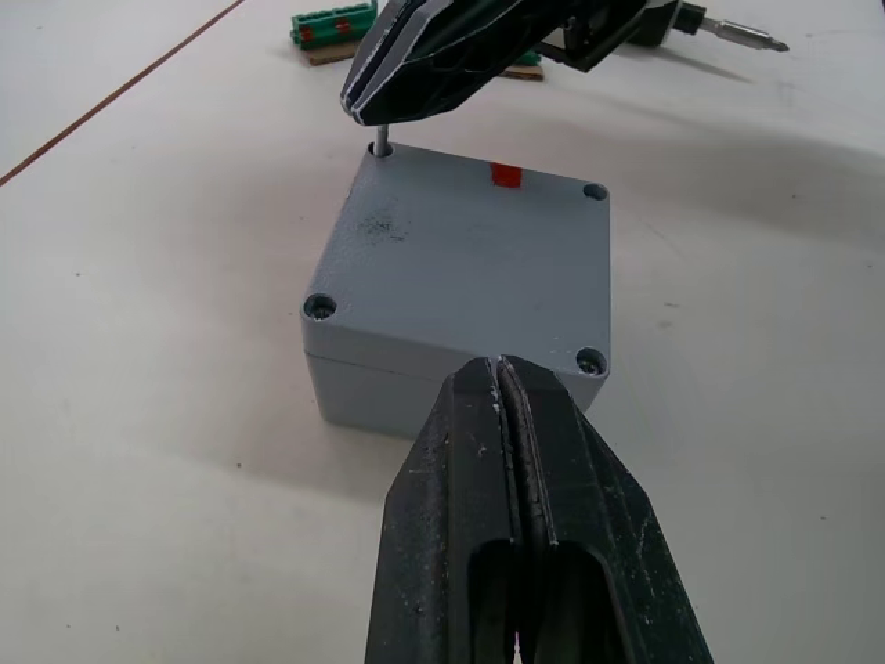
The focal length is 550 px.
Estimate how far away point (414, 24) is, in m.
0.14
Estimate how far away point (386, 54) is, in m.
0.14
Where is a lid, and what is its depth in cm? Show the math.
Pixel: (462, 256)
Opposite edges: (328, 245), (609, 300)
Size in pixels = sqrt((609 - 328)^2 + (300 - 245)^2) = 286 px
Real size: about 7.4 cm
Distance = focal length * real size / size in pixels = 550 * 7.4 / 286 = 14.2 cm
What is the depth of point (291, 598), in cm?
14.2
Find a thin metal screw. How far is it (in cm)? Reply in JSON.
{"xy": [378, 143], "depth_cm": 15.9}
